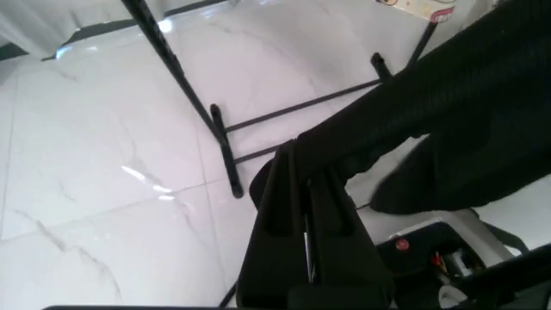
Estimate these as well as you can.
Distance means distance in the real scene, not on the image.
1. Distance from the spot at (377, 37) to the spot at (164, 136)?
Just about 1016 millimeters.
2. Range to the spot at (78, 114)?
Its depth is about 1181 millimeters.
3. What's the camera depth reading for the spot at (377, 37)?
Looks like 1231 millimeters.
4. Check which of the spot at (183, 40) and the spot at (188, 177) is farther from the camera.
The spot at (183, 40) is the farther one.
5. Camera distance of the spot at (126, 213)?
Close to 1021 millimeters.
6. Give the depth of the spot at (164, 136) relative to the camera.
I'd estimate 1123 millimeters.
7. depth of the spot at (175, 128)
Its depth is about 1133 millimeters.
